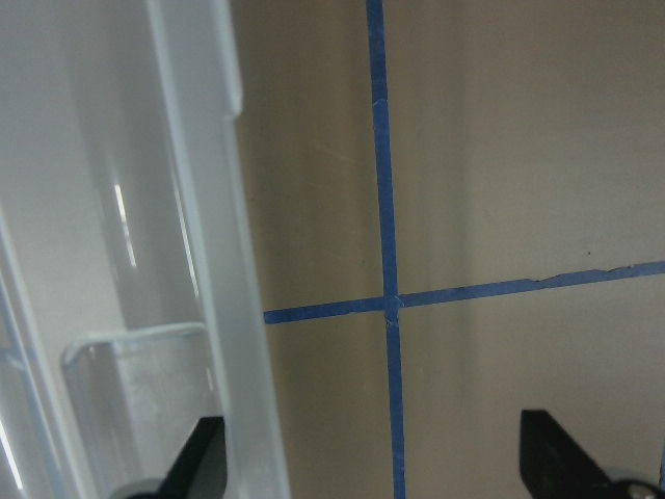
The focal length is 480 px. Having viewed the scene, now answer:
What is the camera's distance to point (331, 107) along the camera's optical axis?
0.980 feet

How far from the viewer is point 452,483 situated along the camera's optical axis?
1.281 ft

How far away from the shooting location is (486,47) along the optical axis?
0.989 ft

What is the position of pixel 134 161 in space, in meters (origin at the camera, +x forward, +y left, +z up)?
(0.291, 0.121, 0.053)

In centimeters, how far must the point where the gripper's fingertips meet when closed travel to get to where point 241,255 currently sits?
18.0

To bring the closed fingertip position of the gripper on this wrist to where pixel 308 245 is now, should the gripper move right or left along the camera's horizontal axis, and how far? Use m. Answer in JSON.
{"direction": "left", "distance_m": 0.029}

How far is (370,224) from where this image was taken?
322 mm

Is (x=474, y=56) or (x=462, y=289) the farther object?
(x=462, y=289)

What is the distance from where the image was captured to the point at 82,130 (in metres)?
0.282

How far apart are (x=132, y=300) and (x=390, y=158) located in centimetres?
19.1

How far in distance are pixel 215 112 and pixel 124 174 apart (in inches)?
2.63

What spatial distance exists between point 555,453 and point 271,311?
0.230 metres

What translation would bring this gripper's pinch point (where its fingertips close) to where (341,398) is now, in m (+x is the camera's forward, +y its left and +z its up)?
(0.195, 0.007, -0.052)

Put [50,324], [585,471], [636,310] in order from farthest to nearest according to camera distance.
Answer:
[636,310] → [50,324] → [585,471]

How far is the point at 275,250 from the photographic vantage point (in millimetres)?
318

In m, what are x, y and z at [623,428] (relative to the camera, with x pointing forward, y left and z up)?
(0.400, -0.241, -0.149)

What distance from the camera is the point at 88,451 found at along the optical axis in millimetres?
338

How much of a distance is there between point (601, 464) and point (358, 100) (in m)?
0.362

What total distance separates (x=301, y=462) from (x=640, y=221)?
12.05 inches

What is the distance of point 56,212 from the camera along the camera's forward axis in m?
0.293

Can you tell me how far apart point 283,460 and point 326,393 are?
63 millimetres

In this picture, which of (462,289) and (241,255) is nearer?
(241,255)

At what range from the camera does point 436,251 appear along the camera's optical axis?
0.334 m

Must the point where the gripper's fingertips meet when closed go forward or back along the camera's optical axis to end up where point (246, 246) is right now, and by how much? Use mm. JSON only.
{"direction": "forward", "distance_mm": 155}

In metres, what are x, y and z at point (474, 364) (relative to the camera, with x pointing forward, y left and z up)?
(0.363, -0.105, -0.086)

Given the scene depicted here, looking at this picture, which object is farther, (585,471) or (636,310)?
(636,310)

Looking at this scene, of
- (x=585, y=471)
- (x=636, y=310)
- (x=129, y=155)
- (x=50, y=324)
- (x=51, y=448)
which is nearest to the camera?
(x=585, y=471)
